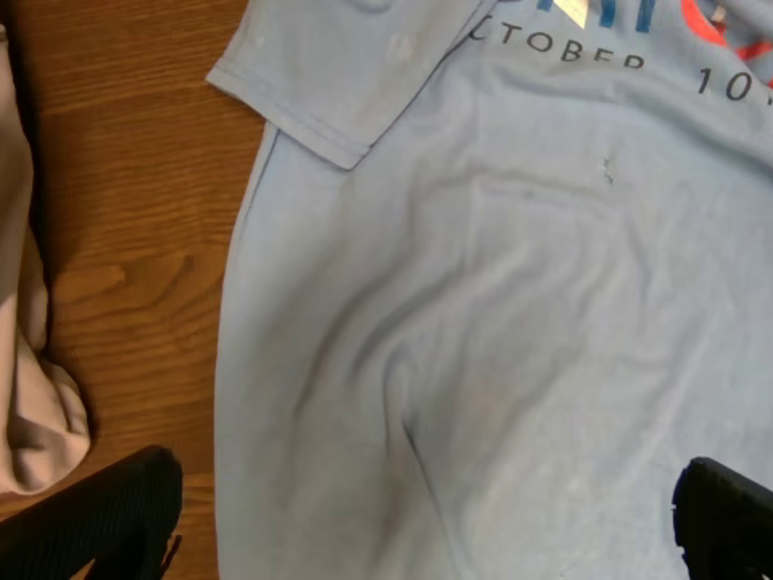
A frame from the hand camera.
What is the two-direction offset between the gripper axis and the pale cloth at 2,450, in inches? left: 8.0, down: 4.1
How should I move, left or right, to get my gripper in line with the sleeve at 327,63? left
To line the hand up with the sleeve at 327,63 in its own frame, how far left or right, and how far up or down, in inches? left: 2.2, up: 2.3
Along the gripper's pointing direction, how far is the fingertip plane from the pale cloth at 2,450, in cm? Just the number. 11.7
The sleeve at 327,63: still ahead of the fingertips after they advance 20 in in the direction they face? No
